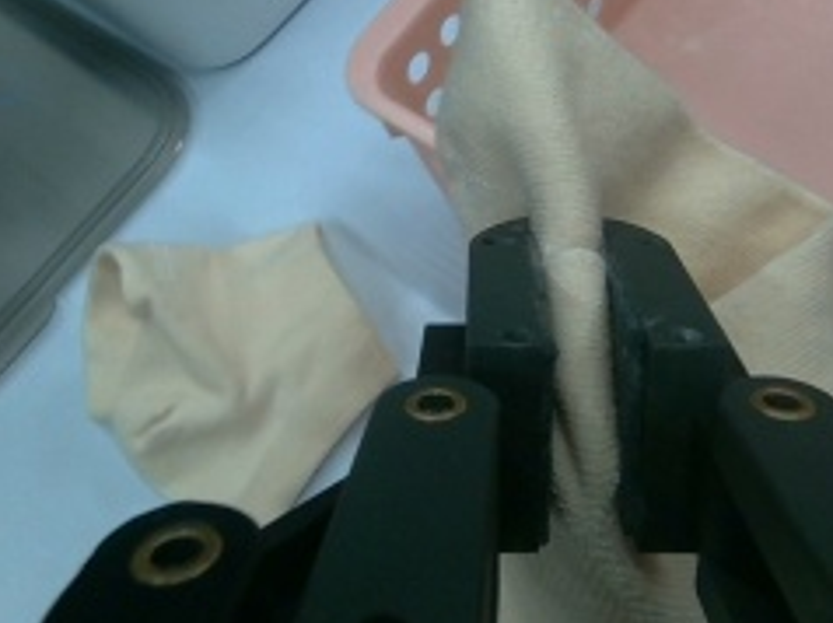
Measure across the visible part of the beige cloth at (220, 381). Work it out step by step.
Real size ≈ 10.6 cm
Opposite edges: (88, 394), (394, 365)
Size in the image = √((394 - 88)² + (394 - 365)²) = 307 px
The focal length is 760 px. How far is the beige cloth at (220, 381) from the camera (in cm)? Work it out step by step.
Depth = focal length × real size / size in the image = 760 × 10.6 / 307 = 26.2 cm
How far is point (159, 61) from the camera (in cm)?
33.5
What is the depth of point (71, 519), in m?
0.250
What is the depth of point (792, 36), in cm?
27.4
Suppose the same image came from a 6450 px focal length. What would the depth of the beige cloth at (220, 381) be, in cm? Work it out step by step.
Depth = focal length × real size / size in the image = 6450 × 10.6 / 307 = 222.7 cm
